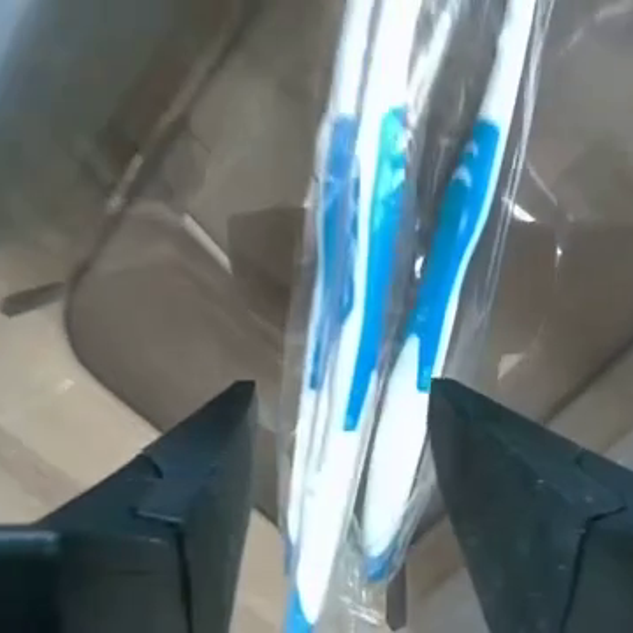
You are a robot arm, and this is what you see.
Q: I need to point straight at the wrapped blue toothbrush at pixel x=396, y=334. How much left/right, how much up/down, in centimeters? Return JSON. Count right and up as positive.
A: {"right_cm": 1.0, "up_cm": 0.7}
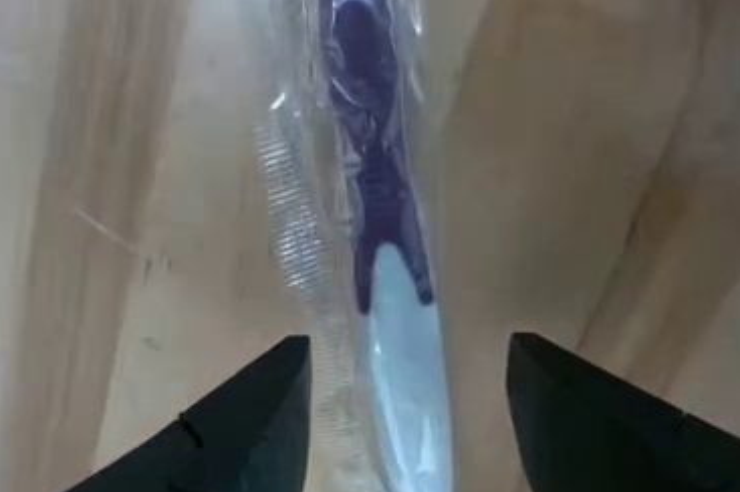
Q: I need to point straight at the wrapped toothbrush at pixel x=386, y=283. How much left/right, how much up/down, in centimeters? Return JSON. Use signs: + is right and up.
A: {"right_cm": -0.6, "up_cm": 1.4}
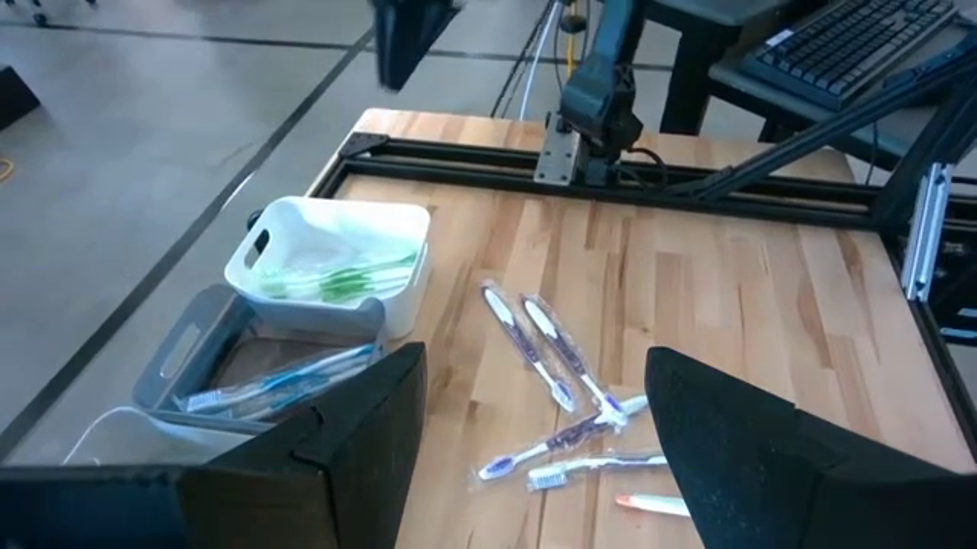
Q: I need to point straight at the grey bin at pixel x=261, y=380. How much left/right, how much up/down, in centimeters? Return JSON. Use signs: + is right and up.
A: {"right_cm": -23.5, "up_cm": -19.9}
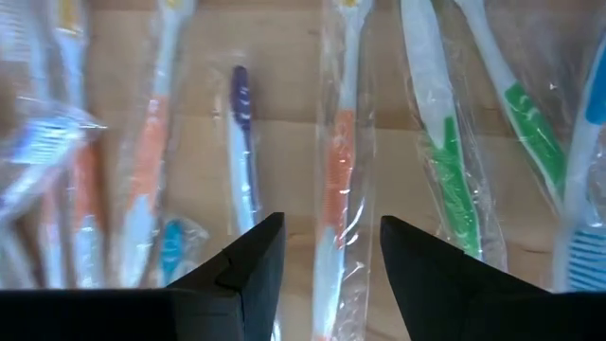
Q: I need to point straight at the wrapped orange-handled toothbrush at pixel x=338, y=180. How much left/right, how much up/down, in centimeters? Return JSON. Use signs: + is right and up.
A: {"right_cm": 0.4, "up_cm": 0.7}
